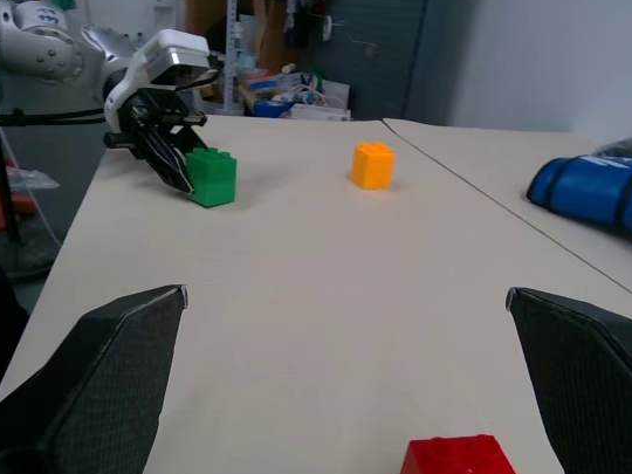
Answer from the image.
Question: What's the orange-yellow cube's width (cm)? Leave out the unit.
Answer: 4.0

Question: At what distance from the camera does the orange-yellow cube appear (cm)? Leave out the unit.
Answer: 46.0

